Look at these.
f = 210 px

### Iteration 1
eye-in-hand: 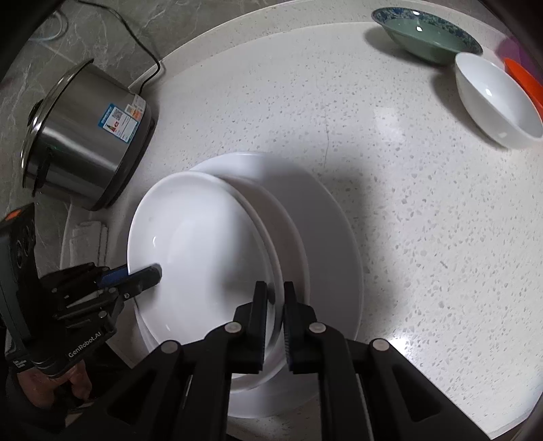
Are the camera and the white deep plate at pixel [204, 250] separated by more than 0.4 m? No
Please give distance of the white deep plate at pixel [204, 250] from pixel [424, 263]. 0.168 m

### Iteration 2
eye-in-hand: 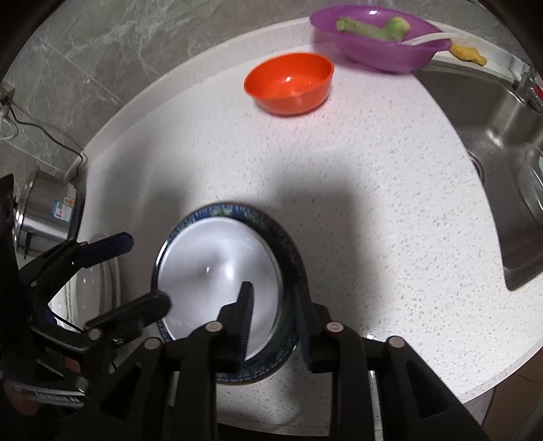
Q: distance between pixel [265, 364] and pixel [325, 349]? 0.075 m
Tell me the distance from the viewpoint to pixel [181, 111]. 0.326 m
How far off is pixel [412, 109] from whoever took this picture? 0.188 m
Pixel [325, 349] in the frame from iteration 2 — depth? 0.068 m
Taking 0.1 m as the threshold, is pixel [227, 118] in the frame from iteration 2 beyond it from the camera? Yes
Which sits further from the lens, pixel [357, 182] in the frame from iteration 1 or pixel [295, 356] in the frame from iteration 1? Pixel [357, 182] in the frame from iteration 1
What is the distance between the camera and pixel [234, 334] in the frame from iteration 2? 0.076 m
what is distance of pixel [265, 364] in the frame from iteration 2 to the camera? 0.123 m
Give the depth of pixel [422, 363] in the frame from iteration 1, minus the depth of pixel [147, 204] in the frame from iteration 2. -0.183 m
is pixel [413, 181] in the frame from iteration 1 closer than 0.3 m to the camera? Yes
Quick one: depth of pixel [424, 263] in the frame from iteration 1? 0.118 m
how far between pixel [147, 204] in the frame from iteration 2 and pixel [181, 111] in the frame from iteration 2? 0.199 m
